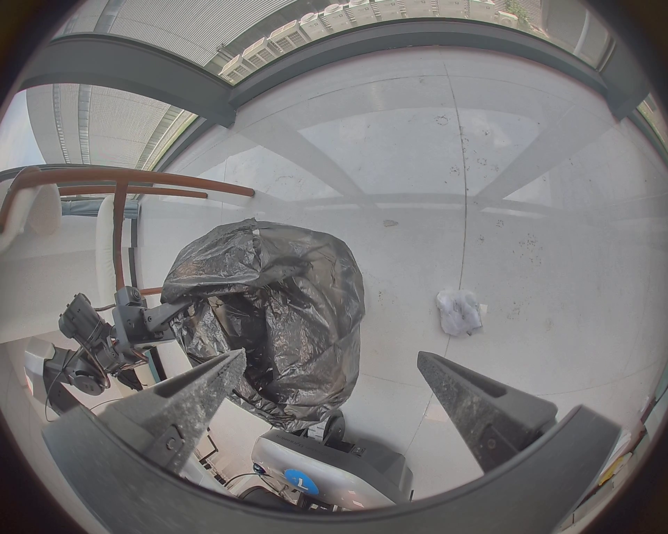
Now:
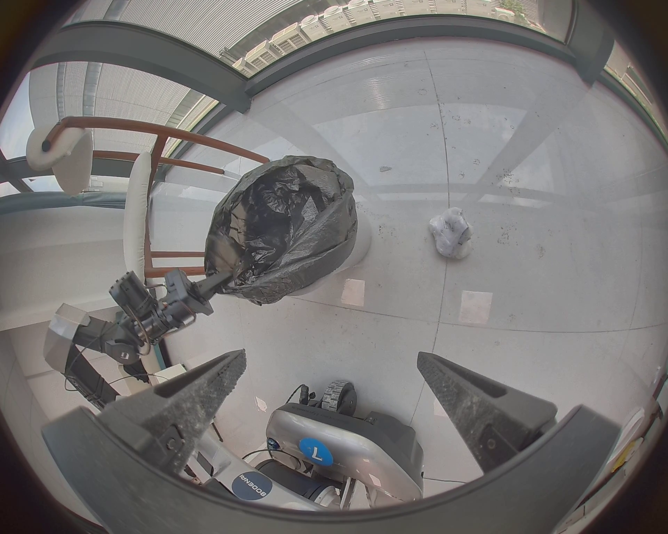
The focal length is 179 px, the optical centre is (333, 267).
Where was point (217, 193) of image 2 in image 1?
[201, 220]
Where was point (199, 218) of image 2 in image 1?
[184, 243]
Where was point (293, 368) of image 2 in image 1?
hidden
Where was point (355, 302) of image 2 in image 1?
hidden
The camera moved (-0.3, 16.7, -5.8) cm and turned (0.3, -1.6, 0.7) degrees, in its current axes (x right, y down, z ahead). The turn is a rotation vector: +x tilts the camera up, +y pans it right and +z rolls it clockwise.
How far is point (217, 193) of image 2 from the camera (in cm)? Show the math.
Match in image 1: (201, 220)
Lens distortion: too large to triangulate
Depth: about 78.3 cm
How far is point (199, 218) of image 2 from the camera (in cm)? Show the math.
Match in image 1: (184, 243)
Lens distortion: too large to triangulate
Depth: about 89.5 cm
